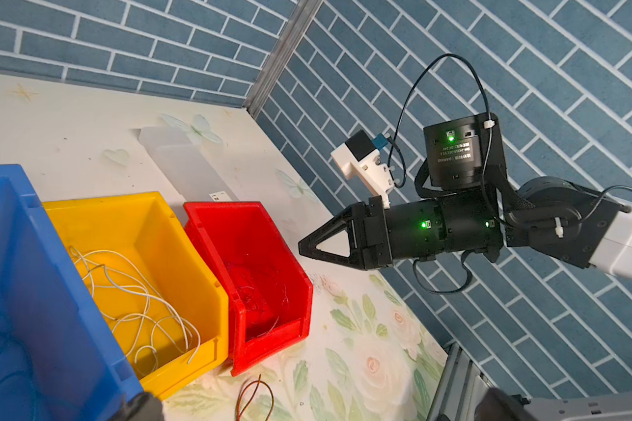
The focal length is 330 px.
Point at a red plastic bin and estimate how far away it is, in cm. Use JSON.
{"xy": [235, 237], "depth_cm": 46.2}
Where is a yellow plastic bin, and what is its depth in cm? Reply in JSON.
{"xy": [130, 224], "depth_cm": 35.3}
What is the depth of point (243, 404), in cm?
34.5
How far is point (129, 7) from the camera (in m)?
0.510
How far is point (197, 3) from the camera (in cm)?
57.6
